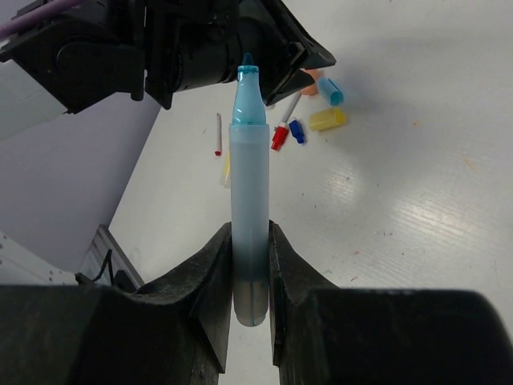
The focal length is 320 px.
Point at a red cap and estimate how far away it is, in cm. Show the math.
Position in the image: (282, 131)
Opposite edges: (273, 149), (286, 124)
Span in pixels = √((286 − 273)² + (149 − 124)²) = 28 px
Physical span ≈ 4.0 cm
Depth = focal length × physical span / span in pixels = 320 × 4.0 / 28 = 45.7 cm
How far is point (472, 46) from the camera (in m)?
0.315
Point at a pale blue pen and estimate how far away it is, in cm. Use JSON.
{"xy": [248, 127], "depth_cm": 10.5}
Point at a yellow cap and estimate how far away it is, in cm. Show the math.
Position in the image: (326, 119)
Opposite edges: (310, 124), (345, 114)
Span in pixels = √((345 − 310)² + (124 − 114)²) = 36 px
Physical span ≈ 4.5 cm
Depth = focal length × physical span / span in pixels = 320 × 4.5 / 36 = 40.0 cm
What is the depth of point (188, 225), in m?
0.553
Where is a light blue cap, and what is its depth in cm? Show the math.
Position in the image: (329, 88)
Opposite edges: (318, 77), (341, 103)
Span in pixels = √((341 − 318)² + (103 − 77)²) = 35 px
Physical span ≈ 4.6 cm
Depth = focal length × physical span / span in pixels = 320 × 4.6 / 35 = 42.1 cm
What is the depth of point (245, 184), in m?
0.110
